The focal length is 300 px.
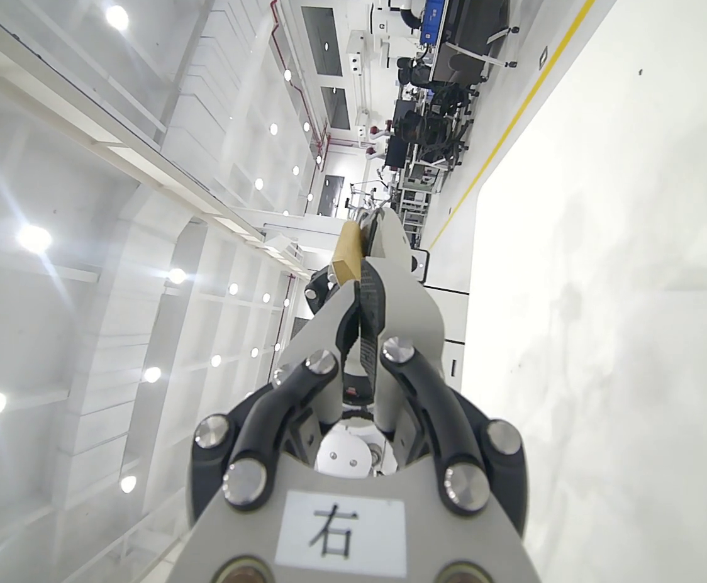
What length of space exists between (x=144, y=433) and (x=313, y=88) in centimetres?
650.0

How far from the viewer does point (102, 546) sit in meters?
3.215

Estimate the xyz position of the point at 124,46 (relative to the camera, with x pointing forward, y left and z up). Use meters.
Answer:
(2.592, 2.240, 2.401)

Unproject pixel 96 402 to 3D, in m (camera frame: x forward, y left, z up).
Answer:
(3.002, 2.686, -1.165)

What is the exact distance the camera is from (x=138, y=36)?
8.812 ft

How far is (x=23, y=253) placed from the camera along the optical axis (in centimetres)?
225.2

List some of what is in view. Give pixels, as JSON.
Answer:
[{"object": "padlock", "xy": [347, 253]}]

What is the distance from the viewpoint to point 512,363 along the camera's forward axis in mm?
388

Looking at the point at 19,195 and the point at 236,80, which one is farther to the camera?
the point at 236,80

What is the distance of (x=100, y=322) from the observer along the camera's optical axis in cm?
293.3

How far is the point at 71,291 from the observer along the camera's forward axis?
275.7 centimetres

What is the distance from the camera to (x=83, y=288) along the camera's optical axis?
287.1 cm

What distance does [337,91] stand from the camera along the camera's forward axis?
5842 mm

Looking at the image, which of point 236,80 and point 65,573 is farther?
point 236,80

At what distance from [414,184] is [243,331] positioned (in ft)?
13.187

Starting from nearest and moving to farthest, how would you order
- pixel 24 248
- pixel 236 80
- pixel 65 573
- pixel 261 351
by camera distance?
pixel 24 248 < pixel 65 573 < pixel 236 80 < pixel 261 351

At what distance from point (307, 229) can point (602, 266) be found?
5.042m

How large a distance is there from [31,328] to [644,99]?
12.701 feet
